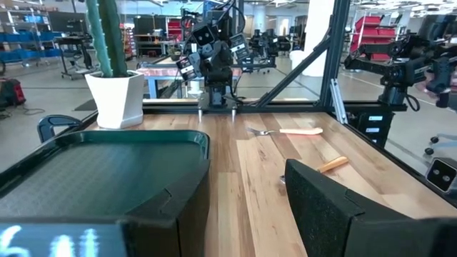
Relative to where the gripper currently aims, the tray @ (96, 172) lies 27 cm to the left and 17 cm down.
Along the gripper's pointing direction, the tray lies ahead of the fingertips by 28 cm.
